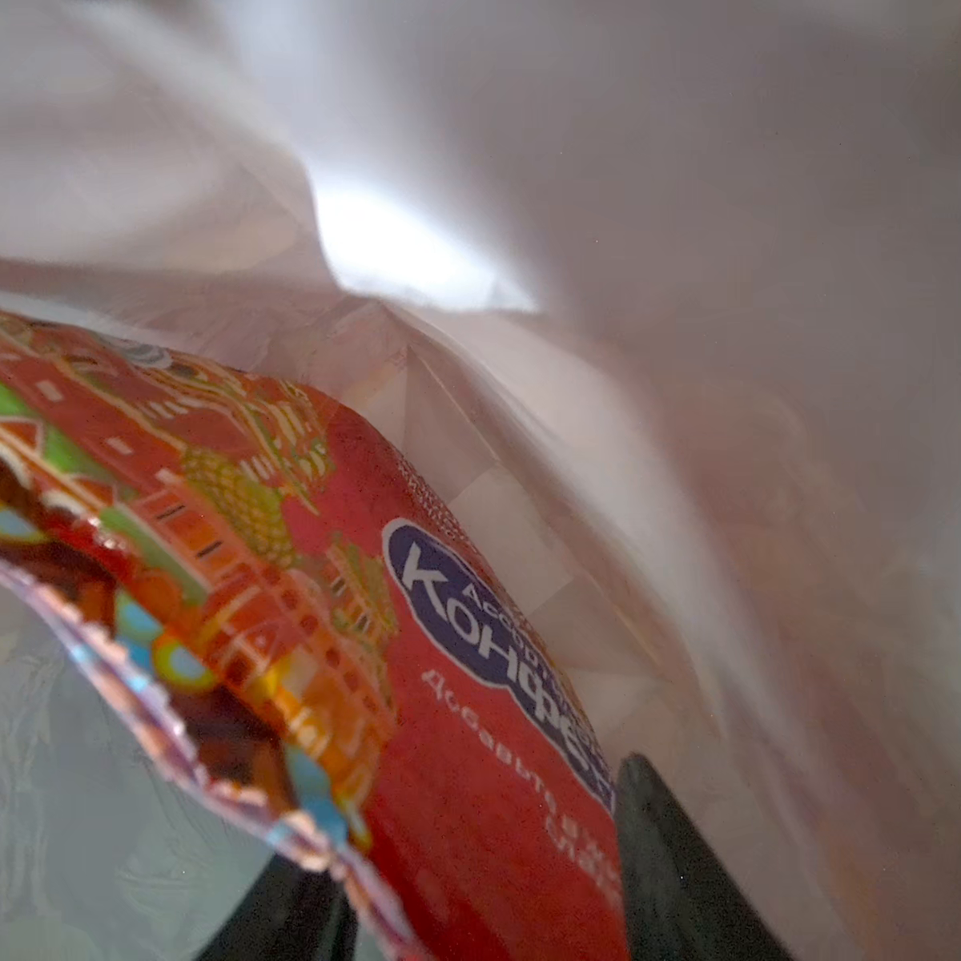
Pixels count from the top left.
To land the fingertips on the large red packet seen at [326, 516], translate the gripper 0.03 metres to the left, 0.04 metres up and 0.02 metres forward.
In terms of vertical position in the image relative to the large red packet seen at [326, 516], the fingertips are further down.
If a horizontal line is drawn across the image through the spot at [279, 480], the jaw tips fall below it.
